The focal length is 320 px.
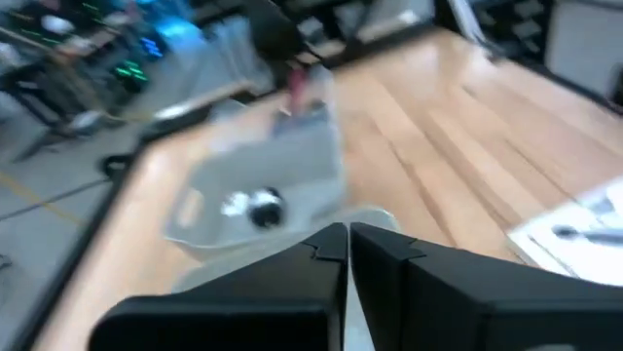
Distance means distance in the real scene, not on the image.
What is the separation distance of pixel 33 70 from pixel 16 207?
4.471ft

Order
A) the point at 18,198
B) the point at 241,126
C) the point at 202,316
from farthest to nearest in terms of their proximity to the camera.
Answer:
the point at 18,198
the point at 241,126
the point at 202,316

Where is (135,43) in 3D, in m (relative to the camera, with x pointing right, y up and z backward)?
(-2.325, 1.763, -4.076)

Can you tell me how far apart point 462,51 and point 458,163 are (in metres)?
0.304

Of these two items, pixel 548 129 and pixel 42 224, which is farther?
pixel 42 224

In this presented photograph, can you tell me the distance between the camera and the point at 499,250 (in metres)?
0.275

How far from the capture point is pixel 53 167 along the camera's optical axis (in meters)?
3.215

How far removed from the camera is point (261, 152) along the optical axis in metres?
0.402

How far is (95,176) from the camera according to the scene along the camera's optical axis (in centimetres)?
269.6

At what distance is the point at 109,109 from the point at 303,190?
410.3 cm

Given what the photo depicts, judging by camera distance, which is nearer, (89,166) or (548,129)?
(548,129)

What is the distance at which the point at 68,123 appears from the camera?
135.88 inches

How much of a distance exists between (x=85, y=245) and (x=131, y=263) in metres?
0.127

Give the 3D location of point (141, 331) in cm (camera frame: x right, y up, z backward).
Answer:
(-2.0, -1.8, -3.7)

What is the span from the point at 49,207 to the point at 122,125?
3.934 feet

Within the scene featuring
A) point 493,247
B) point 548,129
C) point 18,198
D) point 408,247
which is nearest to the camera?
point 408,247

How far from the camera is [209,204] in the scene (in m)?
0.404

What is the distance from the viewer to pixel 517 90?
428 millimetres

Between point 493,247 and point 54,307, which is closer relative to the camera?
point 493,247

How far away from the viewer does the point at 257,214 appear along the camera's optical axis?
0.374 meters

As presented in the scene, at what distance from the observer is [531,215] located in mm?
288

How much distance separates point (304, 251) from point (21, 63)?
4.207 meters

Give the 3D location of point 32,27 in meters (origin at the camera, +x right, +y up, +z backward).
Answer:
(-2.844, 1.524, -3.161)
